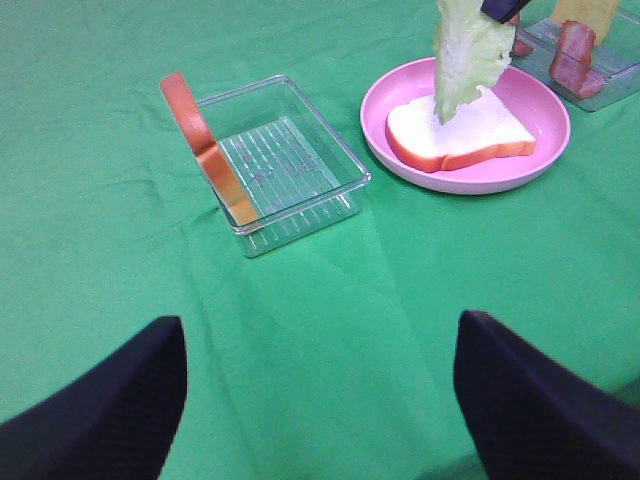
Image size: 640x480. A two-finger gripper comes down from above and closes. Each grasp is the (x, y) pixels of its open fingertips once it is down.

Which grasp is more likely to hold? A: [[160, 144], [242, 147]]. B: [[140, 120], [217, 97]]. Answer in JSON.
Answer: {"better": "B", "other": "off_balance"}

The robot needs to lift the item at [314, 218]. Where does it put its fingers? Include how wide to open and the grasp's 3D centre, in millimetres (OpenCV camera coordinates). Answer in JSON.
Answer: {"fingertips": [[161, 162], [238, 130]], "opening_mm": 66, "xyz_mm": [-92, -57, 388]}

